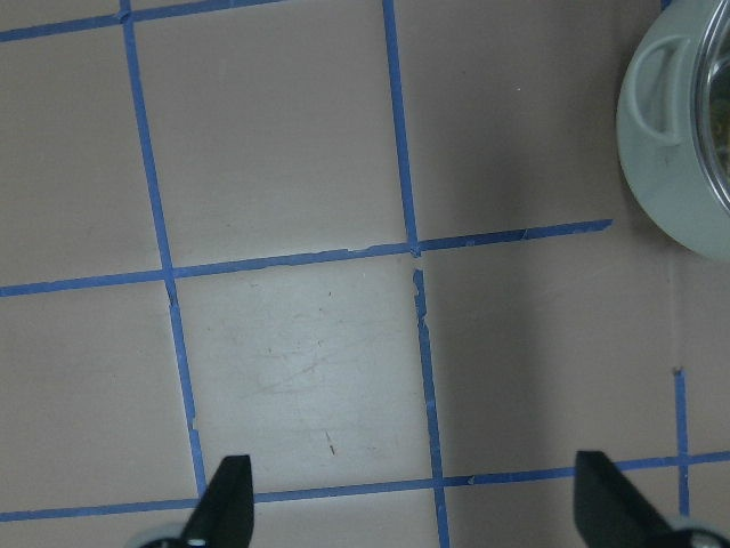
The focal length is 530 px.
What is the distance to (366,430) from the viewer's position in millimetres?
522

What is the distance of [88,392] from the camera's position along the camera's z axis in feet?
1.728

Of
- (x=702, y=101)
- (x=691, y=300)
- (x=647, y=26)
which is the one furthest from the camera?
(x=691, y=300)

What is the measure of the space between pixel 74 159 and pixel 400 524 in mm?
477

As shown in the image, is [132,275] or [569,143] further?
[132,275]

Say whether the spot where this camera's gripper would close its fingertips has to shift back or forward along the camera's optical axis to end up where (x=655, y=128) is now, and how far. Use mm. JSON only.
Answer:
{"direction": "forward", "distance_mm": 223}

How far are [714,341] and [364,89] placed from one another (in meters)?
0.404

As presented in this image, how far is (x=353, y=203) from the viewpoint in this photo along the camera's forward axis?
0.492m

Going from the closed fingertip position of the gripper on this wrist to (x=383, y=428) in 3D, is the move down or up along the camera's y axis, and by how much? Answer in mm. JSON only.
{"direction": "down", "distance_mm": 95}

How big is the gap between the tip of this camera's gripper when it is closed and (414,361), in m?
0.352

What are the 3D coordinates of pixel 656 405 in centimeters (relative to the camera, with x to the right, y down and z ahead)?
(27.6, 12.8, 50.8)

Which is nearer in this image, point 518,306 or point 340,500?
point 518,306

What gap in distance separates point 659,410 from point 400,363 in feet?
0.833

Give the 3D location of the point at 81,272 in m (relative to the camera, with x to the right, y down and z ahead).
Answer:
(-0.279, -0.001, 0.510)

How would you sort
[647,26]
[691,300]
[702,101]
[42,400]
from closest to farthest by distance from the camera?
1. [702,101]
2. [647,26]
3. [691,300]
4. [42,400]

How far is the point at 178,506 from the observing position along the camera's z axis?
1.773 ft

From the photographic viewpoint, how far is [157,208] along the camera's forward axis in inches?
19.65

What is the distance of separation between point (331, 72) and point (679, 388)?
1.451ft

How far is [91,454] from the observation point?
1.759ft

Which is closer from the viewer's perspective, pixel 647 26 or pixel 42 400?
pixel 647 26

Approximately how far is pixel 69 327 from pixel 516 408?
445 millimetres

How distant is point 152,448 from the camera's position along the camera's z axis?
1.748 ft

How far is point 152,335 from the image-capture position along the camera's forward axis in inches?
20.31

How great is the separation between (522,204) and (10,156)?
48.3 centimetres

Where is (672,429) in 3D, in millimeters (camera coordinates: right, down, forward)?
(293, 152, 510)

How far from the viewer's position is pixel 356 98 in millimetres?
478

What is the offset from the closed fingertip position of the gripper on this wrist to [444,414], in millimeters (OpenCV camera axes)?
(61, 80, 356)
